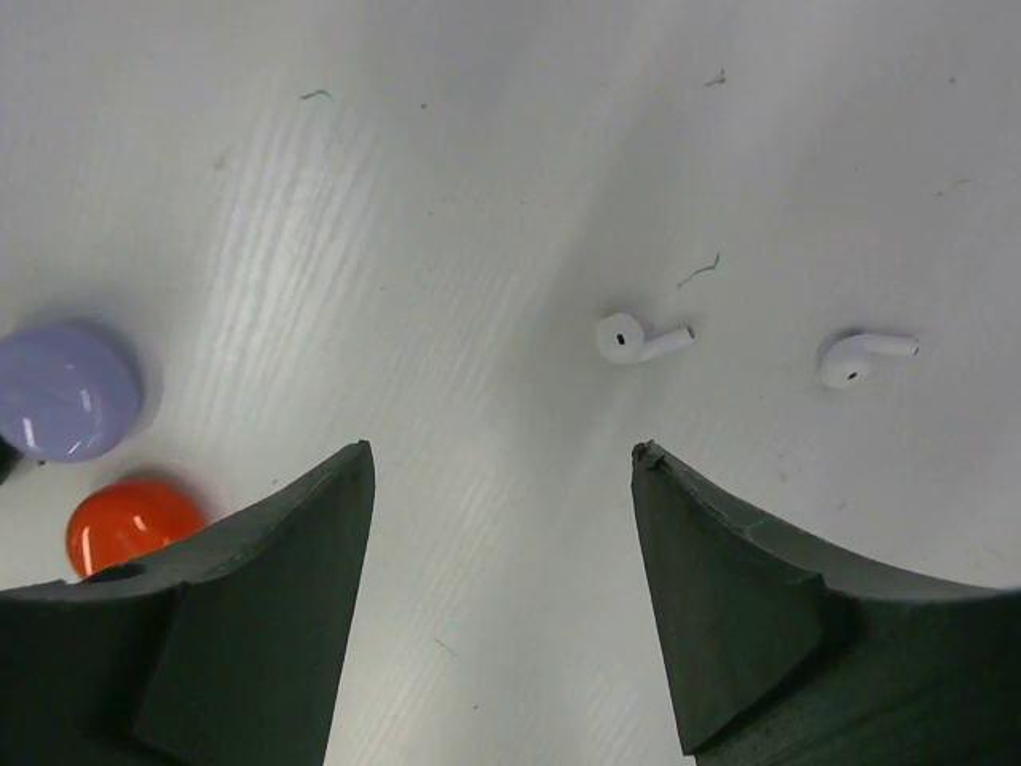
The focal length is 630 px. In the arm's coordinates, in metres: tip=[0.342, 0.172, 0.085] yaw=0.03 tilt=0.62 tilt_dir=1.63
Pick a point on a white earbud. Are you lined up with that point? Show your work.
White earbud: pixel (622, 343)
Going straight down, the gripper lands at: (508, 378)
Gap right in the picture ≈ 0.039 m
Gap up in the picture ≈ 0.013 m
Picture right, in the arm's axes = (cos(yaw), sin(yaw)) = (cos(0.03), sin(0.03)) = (1.000, 0.030)
Picture up, in the arm's axes = (-sin(yaw), cos(yaw)) = (-0.030, 1.000)
Move = gap right · picture right + gap up · picture up = 0.039 · (1.000, 0.030) + 0.013 · (-0.030, 1.000) = (0.039, 0.014) m
Goal = tip + move = (0.342, 0.172) + (0.039, 0.014) = (0.381, 0.186) m
Distance to move = √(0.039² + 0.014²) = 0.041 m
Lined up (within 0.02 m)? 0.041 ≥ 0.02, so no
